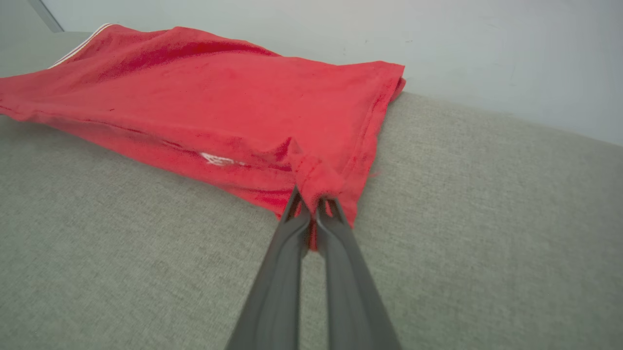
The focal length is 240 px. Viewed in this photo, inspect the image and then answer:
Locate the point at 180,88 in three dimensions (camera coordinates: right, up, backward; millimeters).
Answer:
(-138, 90, -252)

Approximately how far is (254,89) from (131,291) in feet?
0.654

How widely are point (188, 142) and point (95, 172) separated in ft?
0.307

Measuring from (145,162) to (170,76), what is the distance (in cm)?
13.5

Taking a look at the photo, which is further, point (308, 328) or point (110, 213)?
point (110, 213)

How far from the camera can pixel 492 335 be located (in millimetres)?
120

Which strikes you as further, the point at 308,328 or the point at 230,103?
the point at 230,103

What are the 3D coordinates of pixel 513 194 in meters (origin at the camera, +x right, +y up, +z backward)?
(0.153, -0.017, -0.173)

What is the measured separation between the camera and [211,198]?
0.171 m

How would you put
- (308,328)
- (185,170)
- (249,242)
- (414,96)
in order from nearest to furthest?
(308,328) < (249,242) < (185,170) < (414,96)

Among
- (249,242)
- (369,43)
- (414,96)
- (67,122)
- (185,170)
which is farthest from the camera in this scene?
(369,43)

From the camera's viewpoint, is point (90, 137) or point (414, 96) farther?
point (414, 96)

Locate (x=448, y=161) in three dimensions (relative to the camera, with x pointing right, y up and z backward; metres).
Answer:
(0.114, 0.009, -0.193)

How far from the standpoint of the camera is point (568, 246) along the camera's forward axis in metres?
0.148

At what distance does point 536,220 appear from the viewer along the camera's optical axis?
16.0 cm

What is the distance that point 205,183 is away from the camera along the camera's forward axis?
0.588 feet

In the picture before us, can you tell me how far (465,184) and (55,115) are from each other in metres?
0.350

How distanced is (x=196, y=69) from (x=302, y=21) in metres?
0.238

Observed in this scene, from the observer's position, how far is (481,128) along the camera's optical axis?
227 millimetres

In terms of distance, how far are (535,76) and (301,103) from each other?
1.208 ft

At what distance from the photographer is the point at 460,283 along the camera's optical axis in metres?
0.135

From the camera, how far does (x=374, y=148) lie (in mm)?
194

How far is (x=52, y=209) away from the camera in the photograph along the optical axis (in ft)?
0.557
